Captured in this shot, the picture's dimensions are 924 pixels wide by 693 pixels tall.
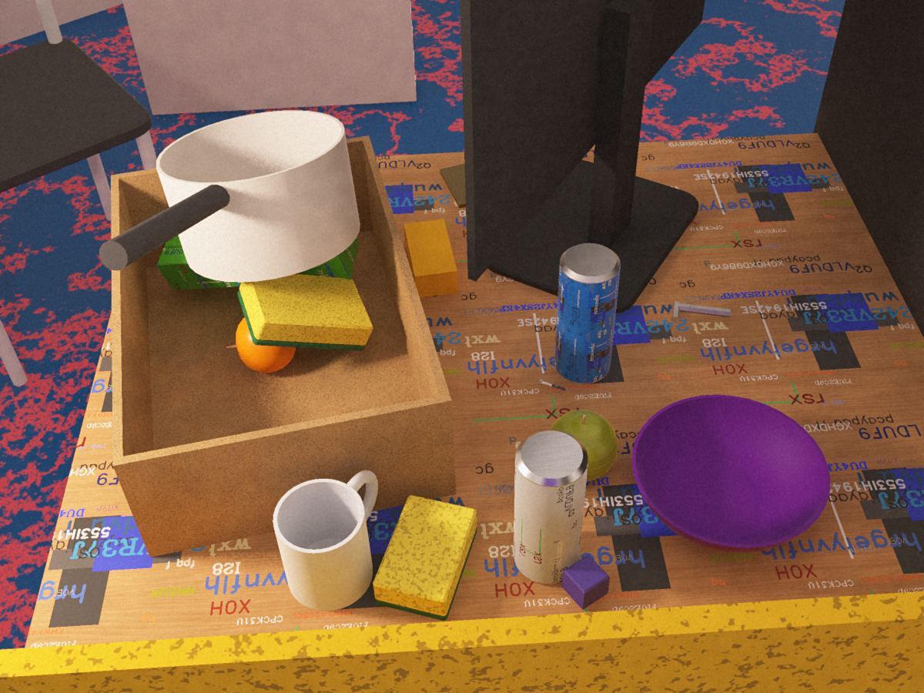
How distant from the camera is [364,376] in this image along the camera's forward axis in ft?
3.346

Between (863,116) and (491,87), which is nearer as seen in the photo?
(491,87)

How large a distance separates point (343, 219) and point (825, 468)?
0.465 m

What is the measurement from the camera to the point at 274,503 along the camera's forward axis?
874mm

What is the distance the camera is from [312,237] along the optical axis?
937 mm

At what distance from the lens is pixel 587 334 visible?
959mm

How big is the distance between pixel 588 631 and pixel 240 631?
29.0cm

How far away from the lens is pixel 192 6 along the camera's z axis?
8.649 ft

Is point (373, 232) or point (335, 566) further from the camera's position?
point (373, 232)

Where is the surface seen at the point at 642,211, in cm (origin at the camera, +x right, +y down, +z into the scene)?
(19.9, -14.9, 117.8)

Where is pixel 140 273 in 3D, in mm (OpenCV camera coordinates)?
(-327, -74, 1090)

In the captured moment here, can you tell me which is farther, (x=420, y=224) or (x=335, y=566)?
(x=420, y=224)

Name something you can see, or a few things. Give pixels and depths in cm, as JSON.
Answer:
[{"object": "cube", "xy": [585, 581], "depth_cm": 82.7}]

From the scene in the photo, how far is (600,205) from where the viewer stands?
1.100 m

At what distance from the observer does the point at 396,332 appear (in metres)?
1.062

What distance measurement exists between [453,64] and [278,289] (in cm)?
215.1

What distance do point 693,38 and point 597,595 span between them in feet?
8.311

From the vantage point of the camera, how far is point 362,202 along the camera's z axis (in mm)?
1148
